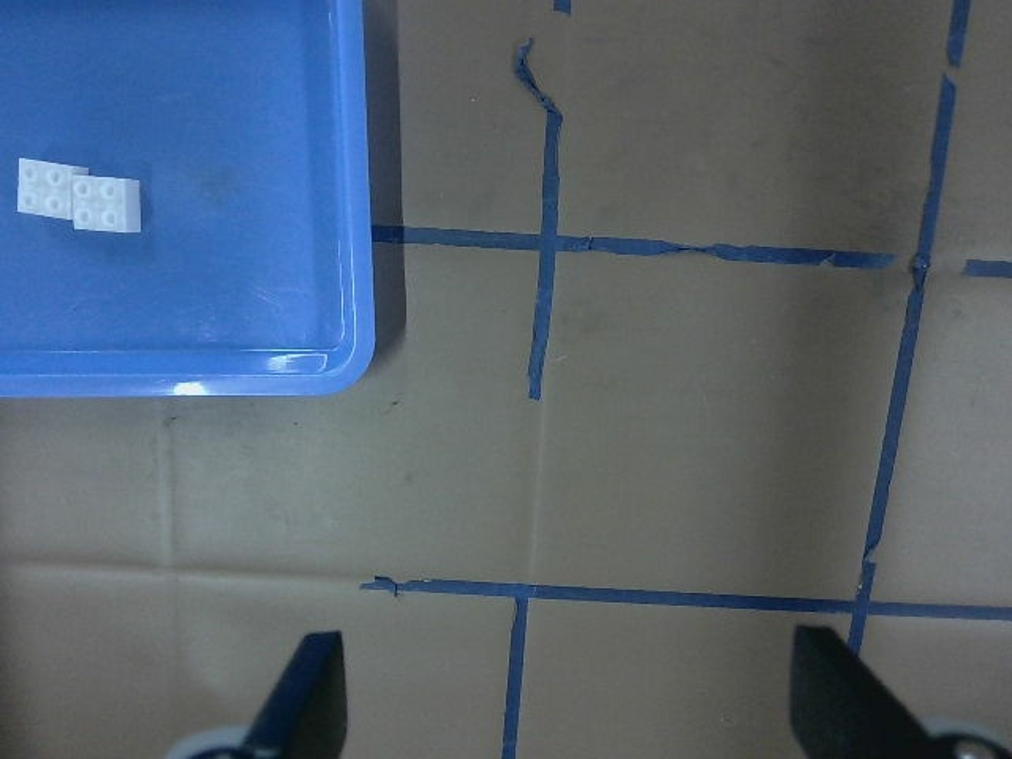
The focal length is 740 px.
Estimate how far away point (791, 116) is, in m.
0.448
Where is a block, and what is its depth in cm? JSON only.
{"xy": [43, 182], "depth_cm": 44.0}
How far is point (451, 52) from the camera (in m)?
0.441
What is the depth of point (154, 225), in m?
0.463
